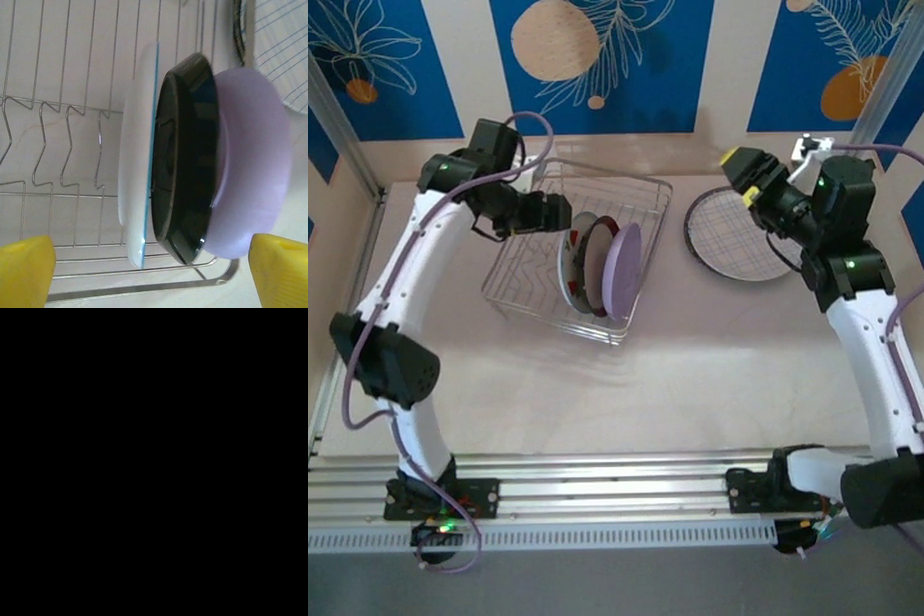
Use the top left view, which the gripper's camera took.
Operator: What is the distance between the camera and the lilac plate @ x=253, y=166?
1: 19.2 centimeters
2: 32.9 centimeters
Robot: 1
Operator: Tell me the distance between the lilac plate @ x=253, y=166 and the surface at x=193, y=14.
1: 7.9 centimeters
2: 15.3 centimeters
3: 4.1 centimeters
4: 29.7 centimeters
Robot: 4
Operator: Determine the distance from the surface at x=150, y=142 to the surface at x=196, y=66.
1: 5.6 centimeters
2: 8.6 centimeters
Robot: 2
Operator: The surface at x=150, y=142 or the surface at x=288, y=277: which one is farther away from the camera?
1: the surface at x=150, y=142
2: the surface at x=288, y=277
Robot: 1
Operator: Which one's further back, the surface at x=196, y=66 or the surface at x=25, y=181?
1: the surface at x=25, y=181
2: the surface at x=196, y=66
Robot: 1
Operator: Distance from camera: which is greater, the surface at x=193, y=14 or the surface at x=177, y=125?
1: the surface at x=177, y=125
2: the surface at x=193, y=14
Robot: 2
Operator: Give me the range from the camera to the surface at x=214, y=61.
1: 40.9 centimeters
2: 85.1 centimeters
3: 19.6 centimeters
Robot: 1
